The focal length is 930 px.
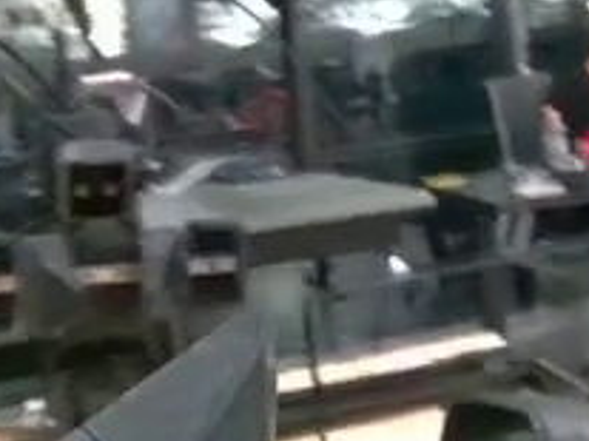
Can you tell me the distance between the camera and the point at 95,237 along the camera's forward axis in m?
0.60

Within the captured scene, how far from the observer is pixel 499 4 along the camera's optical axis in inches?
141.52

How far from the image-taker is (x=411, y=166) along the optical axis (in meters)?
3.64

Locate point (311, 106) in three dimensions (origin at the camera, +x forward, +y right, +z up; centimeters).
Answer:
(167.3, 3.5, 20.8)

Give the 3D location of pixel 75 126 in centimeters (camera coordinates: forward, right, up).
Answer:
(63.9, -14.8, 6.5)

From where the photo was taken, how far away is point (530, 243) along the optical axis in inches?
118.93

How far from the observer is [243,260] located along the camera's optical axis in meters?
0.66

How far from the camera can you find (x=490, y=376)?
83.5 centimetres

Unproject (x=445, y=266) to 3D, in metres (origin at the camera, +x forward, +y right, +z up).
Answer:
(3.184, 0.532, -0.157)

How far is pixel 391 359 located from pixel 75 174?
43.2 cm

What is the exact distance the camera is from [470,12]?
358.2cm

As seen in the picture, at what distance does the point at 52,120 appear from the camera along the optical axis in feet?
2.15

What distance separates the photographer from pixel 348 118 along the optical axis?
3.59m
